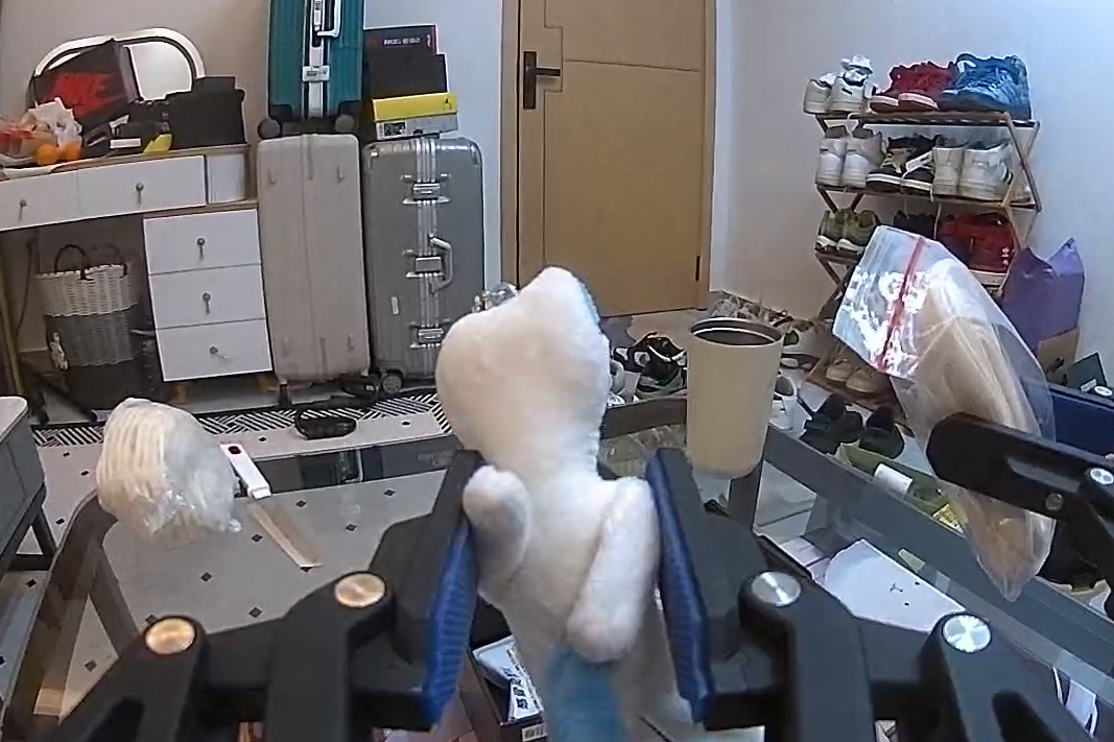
Question: Seen through the front of a slide of this image, which side holds the cream tumbler, left or right?
Answer: Right.

Question: Which half of the photo, left or right, would you crop off to keep the cream tumbler?
Answer: Left.

